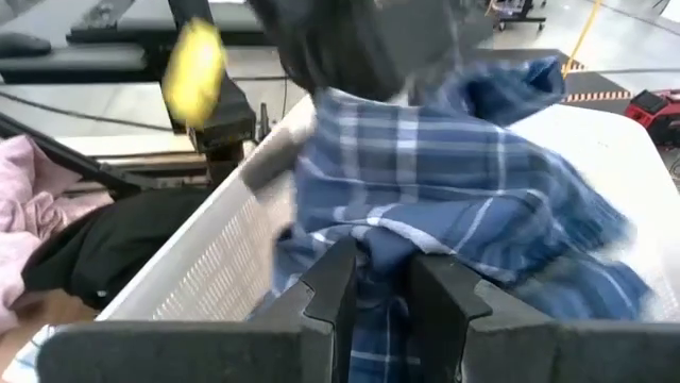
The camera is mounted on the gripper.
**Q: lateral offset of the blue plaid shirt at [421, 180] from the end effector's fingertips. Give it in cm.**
Approximately 1.3 cm right.

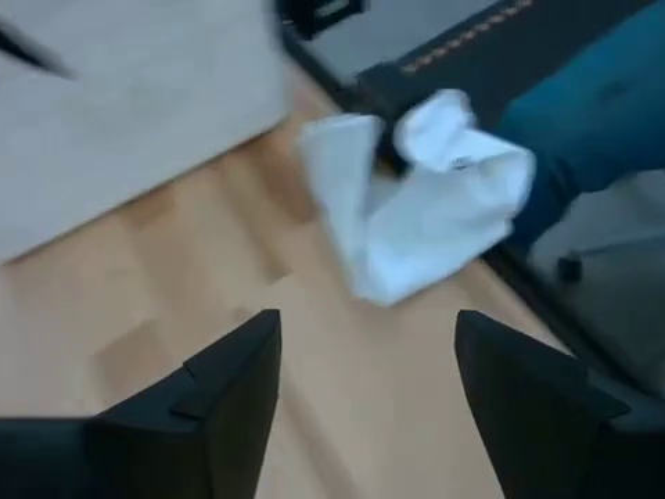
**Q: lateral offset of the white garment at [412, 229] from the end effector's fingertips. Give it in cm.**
Approximately 3.6 cm right.

